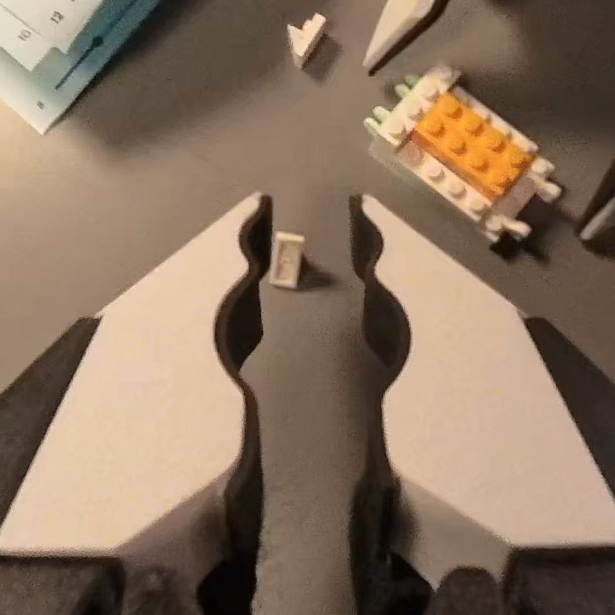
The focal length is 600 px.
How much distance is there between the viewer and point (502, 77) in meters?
0.195

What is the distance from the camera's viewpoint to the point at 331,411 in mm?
176

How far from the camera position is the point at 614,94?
0.195m

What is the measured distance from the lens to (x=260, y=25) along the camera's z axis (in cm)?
19.4

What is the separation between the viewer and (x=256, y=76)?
19.1cm

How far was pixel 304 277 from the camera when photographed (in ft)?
0.596
